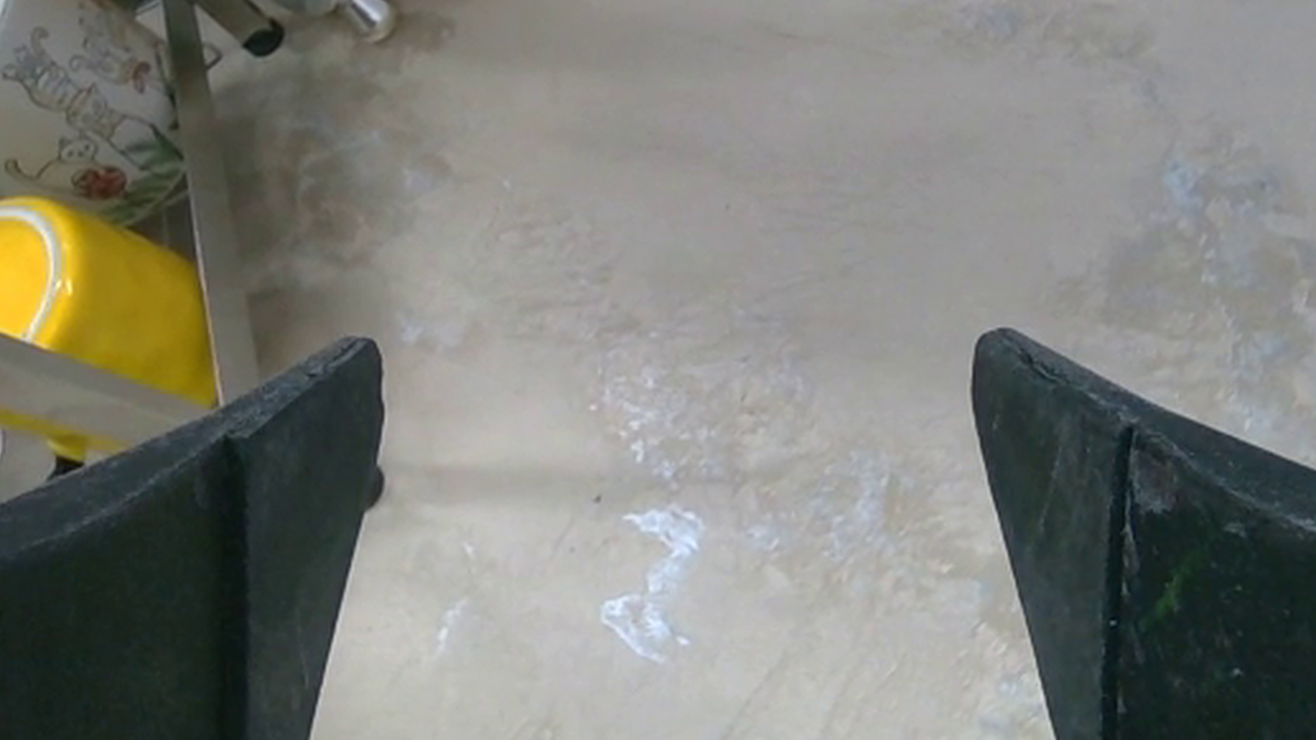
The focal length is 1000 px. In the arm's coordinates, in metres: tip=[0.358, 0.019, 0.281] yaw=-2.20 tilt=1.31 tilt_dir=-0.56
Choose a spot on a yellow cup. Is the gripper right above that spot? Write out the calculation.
Yellow cup: at (59, 280)
Where the gripper would land: (846, 551)
Error right in the picture ~ -0.256 m
Error up in the picture ~ 0.083 m
Picture right, in the arm's axes = (cos(yaw), sin(yaw)) = (cos(-2.20), sin(-2.20)) = (-0.589, -0.808)
Picture up, in the arm's axes = (-sin(yaw), cos(yaw)) = (0.808, -0.589)
Move = error right * picture right + error up * picture up = -0.256 * (-0.589, -0.808) + 0.083 * (0.808, -0.589) = (0.218, 0.158) m
New position = tip + move = (0.358, 0.019) + (0.218, 0.158) = (0.576, 0.177) m
Distance to move = sqrt(0.218**2 + 0.158**2) = 0.269 m
Lined up (within 0.02 m)? 0.269 >= 0.02, so no
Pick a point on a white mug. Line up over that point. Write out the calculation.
White mug: at (3, 80)
Where the gripper would land: (846, 551)
Error right in the picture ~ -0.290 m
Error up in the picture ~ 0.162 m
Picture right, in the arm's axes = (cos(yaw), sin(yaw)) = (cos(-2.20), sin(-2.20)) = (-0.589, -0.808)
Picture up, in the arm's axes = (-sin(yaw), cos(yaw)) = (0.808, -0.589)
Move = error right * picture right + error up * picture up = -0.290 * (-0.589, -0.808) + 0.162 * (0.808, -0.589) = (0.302, 0.139) m
New position = tip + move = (0.358, 0.019) + (0.302, 0.139) = (0.660, 0.158) m
Distance to move = sqrt(0.302**2 + 0.139**2) = 0.332 m
Lined up already (within 0.02 m)? 0.332 >= 0.02, so no
